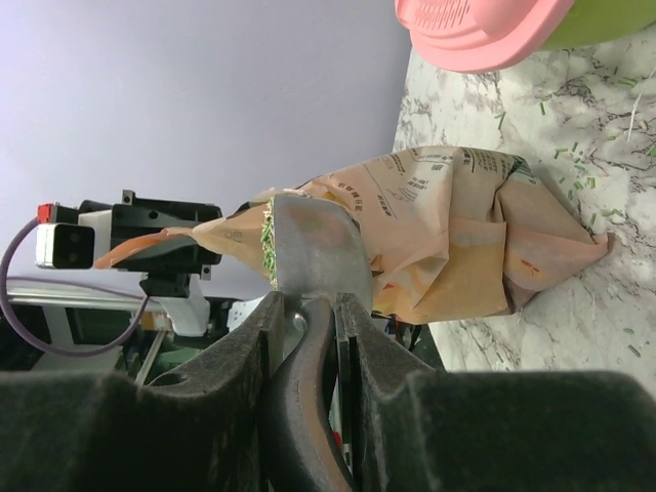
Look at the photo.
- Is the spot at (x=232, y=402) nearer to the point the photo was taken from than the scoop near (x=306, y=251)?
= yes
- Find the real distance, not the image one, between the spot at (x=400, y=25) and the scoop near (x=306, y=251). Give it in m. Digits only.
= 0.673
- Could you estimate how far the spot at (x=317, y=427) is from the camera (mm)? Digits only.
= 74
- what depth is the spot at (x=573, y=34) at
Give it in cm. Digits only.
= 19.5
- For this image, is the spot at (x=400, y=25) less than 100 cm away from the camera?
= yes
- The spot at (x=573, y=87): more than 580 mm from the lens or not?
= no
